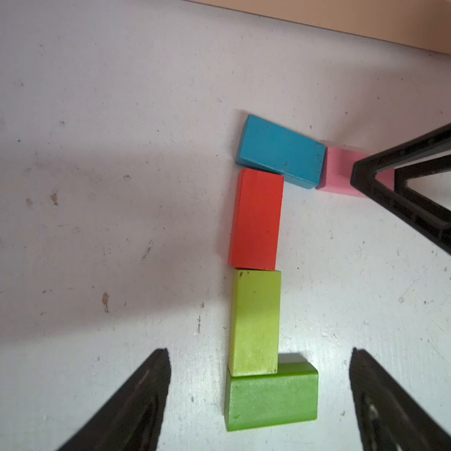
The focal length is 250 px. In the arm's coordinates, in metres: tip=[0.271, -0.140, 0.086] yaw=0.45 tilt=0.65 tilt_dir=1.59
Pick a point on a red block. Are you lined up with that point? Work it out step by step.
Red block: pixel (254, 218)
Spot straight below the gripper: (223, 318)
Offset right in the picture ~ 0.017 m
Offset up in the picture ~ 0.060 m
Picture right, in the arm's axes = (cos(yaw), sin(yaw)) = (cos(0.45), sin(0.45)) = (0.900, 0.435)
Picture up, in the arm's axes = (-sin(yaw), cos(yaw)) = (-0.435, 0.900)
Move = offset right * picture right + offset up * picture up = 0.017 * (0.900, 0.435) + 0.060 * (-0.435, 0.900) = (-0.011, 0.061) m
New position = tip + move = (0.271, -0.140) + (-0.011, 0.061) = (0.260, -0.079) m
Length of the move = sqrt((-0.011)**2 + 0.061**2) = 0.062 m
Lined up (within 0.02 m)? 0.062 >= 0.02, so no
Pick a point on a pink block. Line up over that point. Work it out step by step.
Pink block: pixel (339, 171)
Spot straight below the gripper: (223, 318)
Offset right in the picture ~ 0.079 m
Offset up in the picture ~ 0.092 m
Picture right, in the arm's axes = (cos(yaw), sin(yaw)) = (cos(0.45), sin(0.45)) = (0.900, 0.435)
Picture up, in the arm's axes = (-sin(yaw), cos(yaw)) = (-0.435, 0.900)
Move = offset right * picture right + offset up * picture up = 0.079 * (0.900, 0.435) + 0.092 * (-0.435, 0.900) = (0.031, 0.117) m
New position = tip + move = (0.271, -0.140) + (0.031, 0.117) = (0.302, -0.023) m
Length of the move = sqrt(0.031**2 + 0.117**2) = 0.121 m
Lined up before the move (within 0.02 m)? 0.121 >= 0.02, so no
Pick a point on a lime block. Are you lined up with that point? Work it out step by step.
Lime block: pixel (254, 322)
Spot straight below the gripper: (223, 318)
Offset right in the picture ~ 0.017 m
Offset up in the picture ~ -0.001 m
Picture right, in the arm's axes = (cos(yaw), sin(yaw)) = (cos(0.45), sin(0.45)) = (0.900, 0.435)
Picture up, in the arm's axes = (-sin(yaw), cos(yaw)) = (-0.435, 0.900)
Move = offset right * picture right + offset up * picture up = 0.017 * (0.900, 0.435) + (-0.001) * (-0.435, 0.900) = (0.016, 0.006) m
New position = tip + move = (0.271, -0.140) + (0.016, 0.006) = (0.287, -0.134) m
Length of the move = sqrt(0.016**2 + 0.006**2) = 0.017 m
Lined up (within 0.02 m)? 0.017 < 0.02, so yes
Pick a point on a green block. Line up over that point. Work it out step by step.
Green block: pixel (270, 395)
Spot straight below the gripper: (223, 318)
Offset right in the picture ~ 0.028 m
Offset up in the picture ~ -0.043 m
Picture right, in the arm's axes = (cos(yaw), sin(yaw)) = (cos(0.45), sin(0.45)) = (0.900, 0.435)
Picture up, in the arm's axes = (-sin(yaw), cos(yaw)) = (-0.435, 0.900)
Move = offset right * picture right + offset up * picture up = 0.028 * (0.900, 0.435) + (-0.043) * (-0.435, 0.900) = (0.044, -0.027) m
New position = tip + move = (0.271, -0.140) + (0.044, -0.027) = (0.315, -0.167) m
Length of the move = sqrt(0.044**2 + (-0.027)**2) = 0.052 m
Lined up before the move (within 0.02 m)? 0.052 >= 0.02, so no
